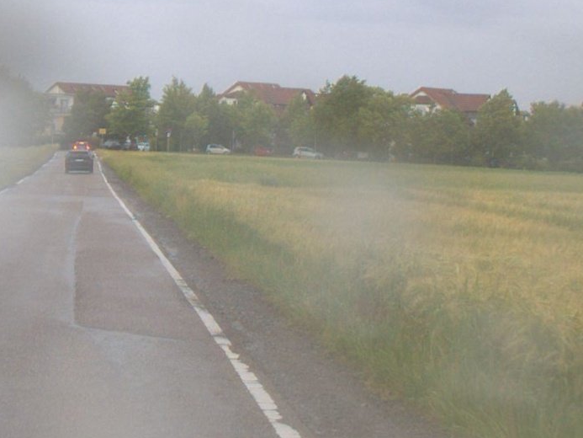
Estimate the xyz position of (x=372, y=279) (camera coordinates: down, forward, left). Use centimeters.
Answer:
(51, 1236, -71)

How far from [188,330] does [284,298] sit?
193 centimetres

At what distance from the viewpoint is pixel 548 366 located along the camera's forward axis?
312 inches

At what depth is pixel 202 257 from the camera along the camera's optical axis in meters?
20.4

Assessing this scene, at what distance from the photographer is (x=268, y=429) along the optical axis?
7.66m

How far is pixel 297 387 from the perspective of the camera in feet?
30.4

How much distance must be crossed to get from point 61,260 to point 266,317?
6206mm

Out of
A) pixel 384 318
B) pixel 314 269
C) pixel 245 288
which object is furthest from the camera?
pixel 245 288

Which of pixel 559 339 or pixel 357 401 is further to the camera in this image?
pixel 357 401

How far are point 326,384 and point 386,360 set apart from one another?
0.43 meters

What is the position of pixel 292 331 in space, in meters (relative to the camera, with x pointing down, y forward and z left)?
(0.93, 11.98, 0.00)

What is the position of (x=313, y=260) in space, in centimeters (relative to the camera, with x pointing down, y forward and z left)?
(43, 1496, -22)

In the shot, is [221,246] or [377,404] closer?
[377,404]

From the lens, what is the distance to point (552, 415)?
7.05 metres

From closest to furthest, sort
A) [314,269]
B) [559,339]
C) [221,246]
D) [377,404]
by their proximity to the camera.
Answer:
[559,339] < [377,404] < [314,269] < [221,246]

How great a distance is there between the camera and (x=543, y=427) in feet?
23.2

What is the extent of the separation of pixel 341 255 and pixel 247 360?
4.36 meters

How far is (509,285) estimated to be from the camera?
9.72 m

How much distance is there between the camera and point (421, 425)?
7933 millimetres

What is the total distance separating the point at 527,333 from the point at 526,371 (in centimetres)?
22

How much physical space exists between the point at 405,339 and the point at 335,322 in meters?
1.59

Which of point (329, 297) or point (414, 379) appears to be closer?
point (414, 379)

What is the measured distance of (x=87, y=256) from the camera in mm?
19273
